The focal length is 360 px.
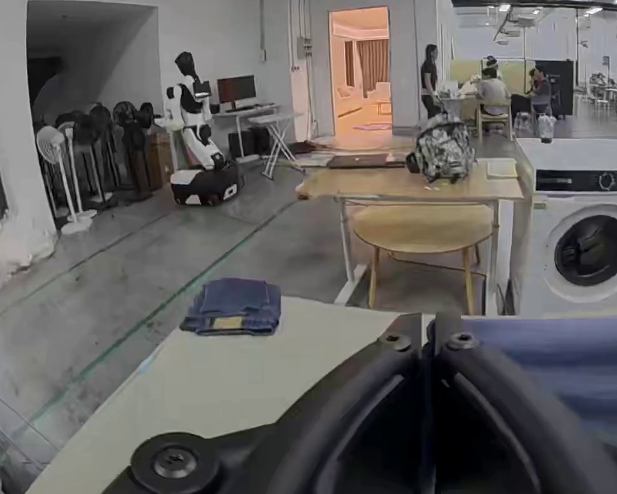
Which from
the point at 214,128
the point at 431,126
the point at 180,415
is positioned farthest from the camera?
the point at 214,128

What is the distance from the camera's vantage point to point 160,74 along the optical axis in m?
4.183

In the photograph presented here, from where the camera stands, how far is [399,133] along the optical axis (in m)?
5.761

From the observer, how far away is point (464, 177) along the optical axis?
141.0 centimetres

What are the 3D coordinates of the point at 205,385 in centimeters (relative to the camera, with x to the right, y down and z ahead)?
(-25.6, 32.9, 81.9)

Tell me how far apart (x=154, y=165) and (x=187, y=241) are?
1.971 m

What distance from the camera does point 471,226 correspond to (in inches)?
63.86

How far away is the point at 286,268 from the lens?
2429mm

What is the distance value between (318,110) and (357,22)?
179.8cm

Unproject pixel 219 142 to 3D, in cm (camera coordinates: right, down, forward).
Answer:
(-143.4, -151.8, 535.7)

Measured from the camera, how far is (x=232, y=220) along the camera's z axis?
3.320m

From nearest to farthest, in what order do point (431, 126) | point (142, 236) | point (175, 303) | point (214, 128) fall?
1. point (431, 126)
2. point (175, 303)
3. point (142, 236)
4. point (214, 128)

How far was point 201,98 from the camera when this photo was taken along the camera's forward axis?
133.29 inches

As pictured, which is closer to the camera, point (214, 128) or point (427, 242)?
point (427, 242)

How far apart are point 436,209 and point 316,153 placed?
3.703 m

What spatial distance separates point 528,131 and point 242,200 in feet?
15.433

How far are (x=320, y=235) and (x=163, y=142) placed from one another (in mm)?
2892

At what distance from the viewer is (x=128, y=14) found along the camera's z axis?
382.1 cm

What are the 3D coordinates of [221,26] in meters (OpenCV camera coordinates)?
(-1.588, -3.262, 4.858)

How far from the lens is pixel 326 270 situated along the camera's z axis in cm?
231.9

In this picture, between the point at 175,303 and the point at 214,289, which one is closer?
the point at 214,289

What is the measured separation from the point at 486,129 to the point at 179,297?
5.329 m

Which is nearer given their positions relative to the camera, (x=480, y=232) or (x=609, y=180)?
(x=609, y=180)
